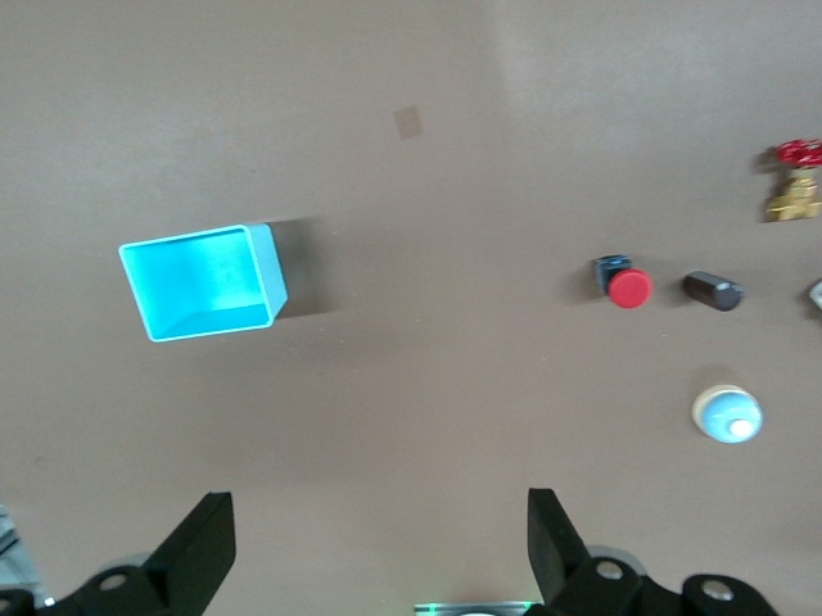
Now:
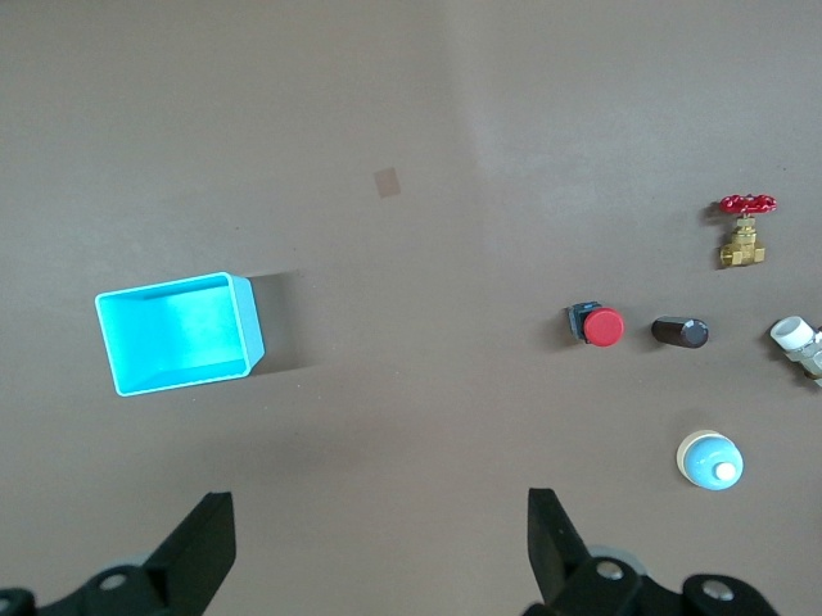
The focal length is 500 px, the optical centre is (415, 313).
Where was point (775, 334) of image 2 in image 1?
[815, 294]
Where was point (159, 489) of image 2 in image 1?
[197, 418]
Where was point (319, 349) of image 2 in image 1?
[340, 295]
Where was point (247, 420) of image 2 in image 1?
[273, 360]
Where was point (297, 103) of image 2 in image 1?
[310, 31]
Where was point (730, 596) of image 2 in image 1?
on the gripper
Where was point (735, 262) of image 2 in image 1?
[784, 217]
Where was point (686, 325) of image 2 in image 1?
[718, 287]
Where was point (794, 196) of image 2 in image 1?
out of view
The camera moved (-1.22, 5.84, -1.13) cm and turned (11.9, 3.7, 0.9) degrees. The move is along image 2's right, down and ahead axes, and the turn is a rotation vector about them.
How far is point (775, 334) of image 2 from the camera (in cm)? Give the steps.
In image 1: (815, 294)
Lens distortion: small
With the camera's turn undone = (815, 294) rotated by (-11.9, -3.7, -0.9) degrees = (769, 391)
Shift in y = 391 - 334 = 57 px
Pixels from centre = 391 - 313 = 78 px
Depth = (focal length · move down - pixels from centre · move ahead) / shift = (500 · 5.84 - 78 · (-1.13)) / 57 = (2920 - (-88.14)) / 57 = 3008.14 / 57 = 52.8 cm
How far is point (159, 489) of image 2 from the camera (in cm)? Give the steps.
In image 1: (197, 418)
Lens distortion: small
With the camera's turn undone = (197, 418) rotated by (-11.9, -3.7, -0.9) degrees = (143, 543)
Shift in y = 543 - 489 = 54 px
Pixels from centre = 543 - 313 = 230 px
Depth = (focal length · move down - pixels from centre · move ahead) / shift = (500 · 5.84 - 230 · (-1.13)) / 54 = (2920 - (-259.9)) / 54 = 3179.9 / 54 = 58.9 cm
